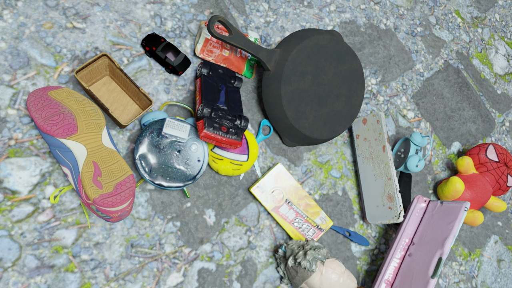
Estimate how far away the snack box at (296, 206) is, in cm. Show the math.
Endpoints: (263, 175), (319, 238)
Physical span ~ 15.3 cm
Span in pixels = sqrt((319 - 263)**2 + (238 - 175)**2) = 84 px
Focal length ~ 370 px
Distance from the camera = focal length * physical span / span in pixels = 370 * 15.3 / 84 = 67.4 cm
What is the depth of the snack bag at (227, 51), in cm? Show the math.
Endpoints: (195, 39), (259, 62)
Physical span ~ 13.1 cm
Span in pixels = sqrt((259 - 195)**2 + (62 - 39)**2) = 68 px
Distance from the camera = focal length * physical span / span in pixels = 370 * 13.1 / 68 = 71.3 cm
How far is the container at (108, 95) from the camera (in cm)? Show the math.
Endpoints: (87, 61), (140, 116)
Physical span ~ 12.2 cm
Span in pixels = sqrt((140 - 87)**2 + (116 - 61)**2) = 76 px
Distance from the camera = focal length * physical span / span in pixels = 370 * 12.2 / 76 = 59.4 cm
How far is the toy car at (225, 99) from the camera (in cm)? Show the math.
Endpoints: (222, 66), (221, 146)
Physical span ~ 13.8 cm
Span in pixels = sqrt((222 - 221)**2 + (146 - 66)**2) = 80 px
Distance from the camera = focal length * physical span / span in pixels = 370 * 13.8 / 80 = 63.8 cm
